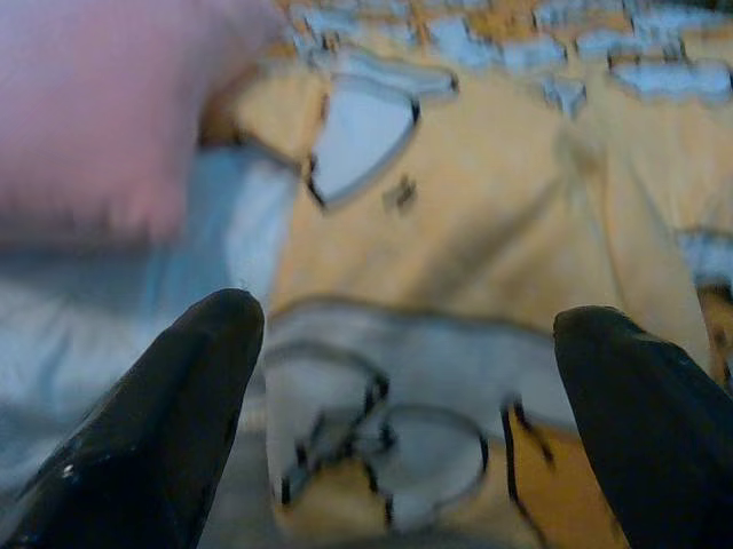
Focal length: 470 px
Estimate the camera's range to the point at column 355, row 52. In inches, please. about 16 in
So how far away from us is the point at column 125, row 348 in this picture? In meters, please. about 0.32 m
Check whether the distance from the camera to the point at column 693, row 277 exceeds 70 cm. no
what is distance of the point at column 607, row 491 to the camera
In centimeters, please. about 8 cm
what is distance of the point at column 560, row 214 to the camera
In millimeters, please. about 287 mm
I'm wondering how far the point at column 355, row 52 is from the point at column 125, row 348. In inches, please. about 12 in
